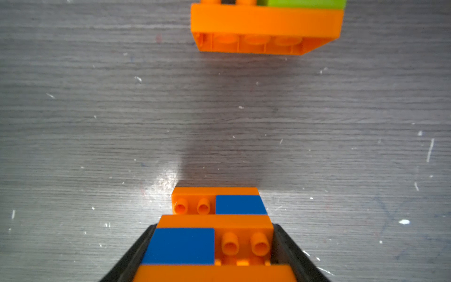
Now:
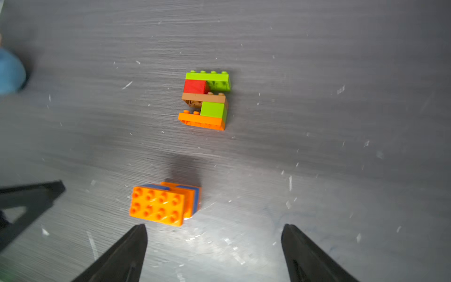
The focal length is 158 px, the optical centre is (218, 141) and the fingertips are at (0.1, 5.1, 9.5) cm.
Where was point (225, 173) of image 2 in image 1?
[303, 152]
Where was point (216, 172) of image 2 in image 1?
[284, 154]
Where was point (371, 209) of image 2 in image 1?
out of view
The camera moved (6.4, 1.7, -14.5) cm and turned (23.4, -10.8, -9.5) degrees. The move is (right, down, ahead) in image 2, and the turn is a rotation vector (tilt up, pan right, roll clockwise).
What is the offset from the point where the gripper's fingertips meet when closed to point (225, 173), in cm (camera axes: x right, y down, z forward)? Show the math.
In image 1: (303, 152)
Lens distortion: small
With the camera's turn undone = (303, 152) rotated by (-23.4, 10.8, 9.5) degrees = (355, 253)
Shift in x = 355 - 225 = 130 px
Pixels from centre = 355 - 218 = 137 px
Depth = (focal length * move right - pixels from centre * move ahead) / shift = (158 * 6.4 - 137 * (-14.5)) / 130 = (1011.2 - (-1986.5)) / 130 = 2997.7 / 130 = 23.1 cm
Right of the camera ≈ 1.0 cm
Down from the camera ≈ 4.3 cm
From the fingertips = (right, down, depth) - fingertips = (1.0, 4.3, 23.1) - (0.1, 5.1, 9.5) = (0.9, -0.8, 13.6) cm
Is that point where the fingertips would close? no
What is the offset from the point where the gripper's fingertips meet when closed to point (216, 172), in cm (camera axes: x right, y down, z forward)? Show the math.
In image 1: (284, 154)
Lens distortion: small
With the camera's turn undone = (284, 154) rotated by (-23.4, 10.8, 9.5) degrees = (327, 249)
Shift in x = 327 - 216 = 111 px
Pixels from centre = 327 - 218 = 109 px
Depth = (focal length * move right - pixels from centre * move ahead) / shift = (158 * 6.4 - 109 * (-14.5)) / 111 = (1011.2 - (-1580.5)) / 111 = 2591.7 / 111 = 23.3 cm
Right of the camera ≈ -0.4 cm
Down from the camera ≈ 4.3 cm
From the fingertips = (right, down, depth) - fingertips = (-0.4, 4.3, 23.3) - (0.1, 5.1, 9.5) = (-0.5, -0.8, 13.8) cm
Is that point where the fingertips would close? no
